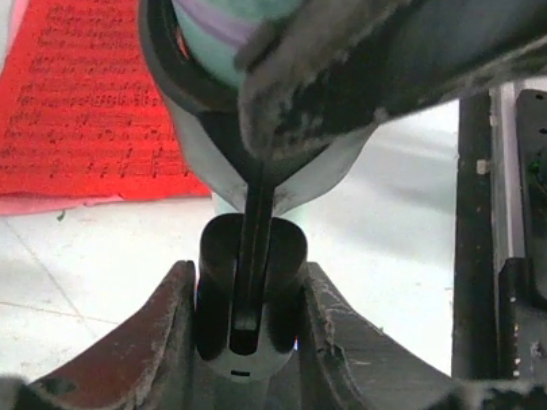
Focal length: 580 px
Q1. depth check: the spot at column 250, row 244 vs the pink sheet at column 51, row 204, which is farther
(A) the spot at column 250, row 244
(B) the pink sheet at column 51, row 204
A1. (B)

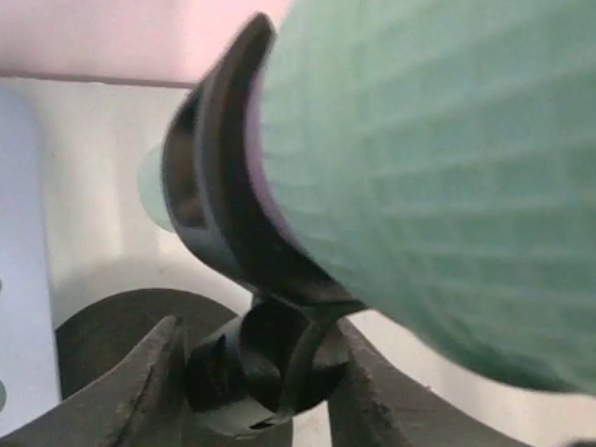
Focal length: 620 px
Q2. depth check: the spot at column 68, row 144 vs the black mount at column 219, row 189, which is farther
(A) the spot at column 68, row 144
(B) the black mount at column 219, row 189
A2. (A)

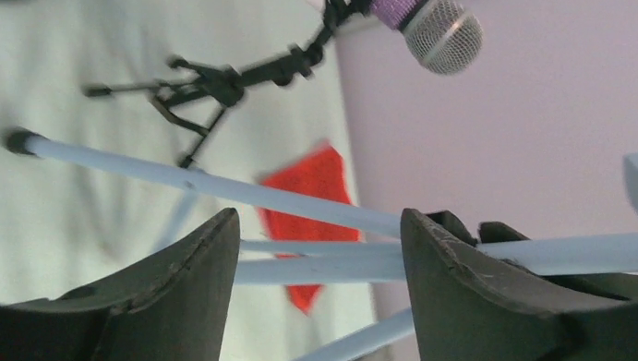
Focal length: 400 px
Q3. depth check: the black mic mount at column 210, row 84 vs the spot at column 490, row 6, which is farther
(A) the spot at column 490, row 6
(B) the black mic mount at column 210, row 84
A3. (A)

